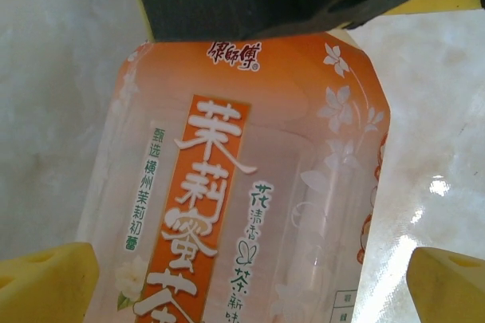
Q: Find the left/right offset of the orange flower-print label at x=171, y=305 relative to the tips of the gripper. Tell me briefly.
A: 0.9 inches left, more or less.
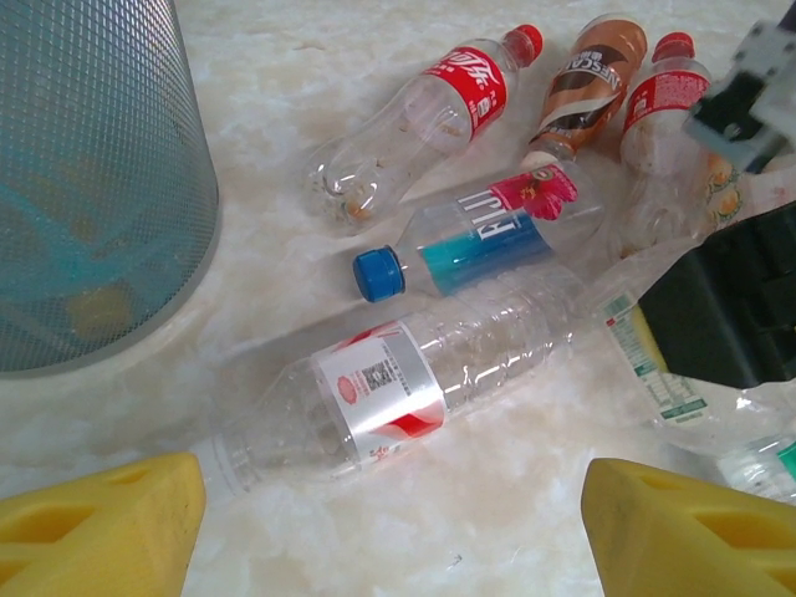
Q: Find the left/right offset of the blue-capped bottle at x=540, y=214 relative to the tips of the gripper. Tell me briefly.
A: 3.5 inches right, more or less.
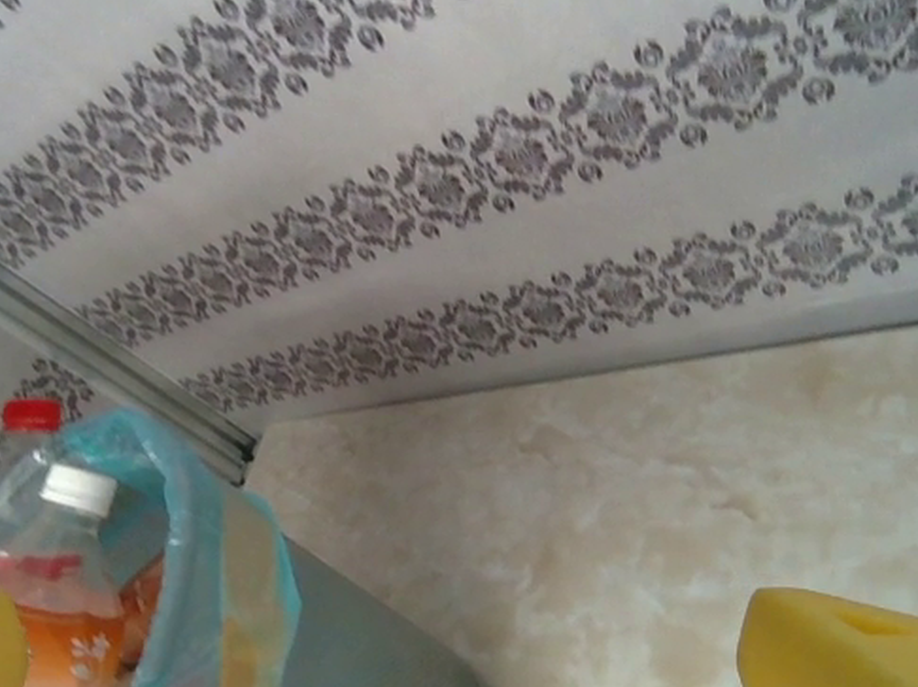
Q: Find the left/right offset of the white cap at x=78, y=489 relative to the tips of the gripper. Tell me briefly.
A: 5.3 inches left, more or less.
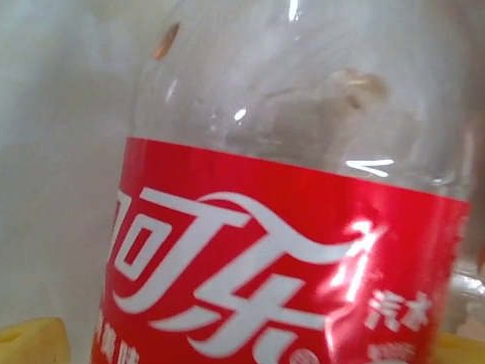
Q: Find the left/right offset of the bottle at x=315, y=87 relative to the tips of the gripper. Tell me briefly.
A: 1.0 inches right, more or less.
